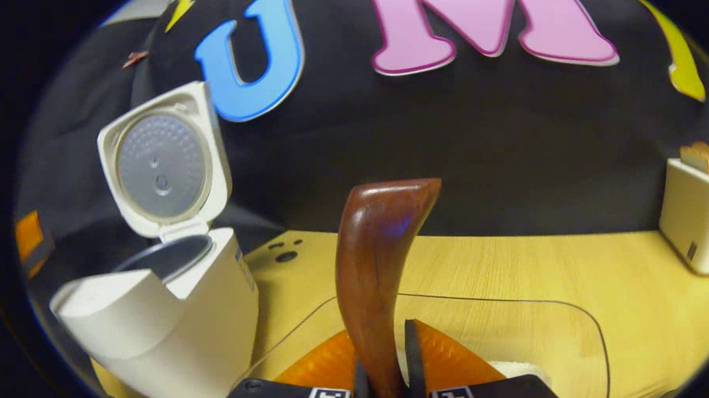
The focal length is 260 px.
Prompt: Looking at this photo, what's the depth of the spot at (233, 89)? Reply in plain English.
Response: The picture puts the spot at (233, 89) at a depth of 43 cm.

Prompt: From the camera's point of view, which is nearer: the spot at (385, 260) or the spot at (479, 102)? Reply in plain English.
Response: When the spot at (385, 260) and the spot at (479, 102) are compared by distance to the camera, the closer is the spot at (385, 260).

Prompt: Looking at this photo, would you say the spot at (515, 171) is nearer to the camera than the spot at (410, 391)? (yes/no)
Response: No

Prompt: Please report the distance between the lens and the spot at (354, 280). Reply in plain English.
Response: The spot at (354, 280) sits 7 cm from the camera.

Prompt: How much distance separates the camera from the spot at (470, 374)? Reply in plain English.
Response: The spot at (470, 374) sits 7 cm from the camera.

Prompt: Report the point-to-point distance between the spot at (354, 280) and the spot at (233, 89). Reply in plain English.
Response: Straight-line distance, the spot at (354, 280) to the spot at (233, 89): 52 cm.

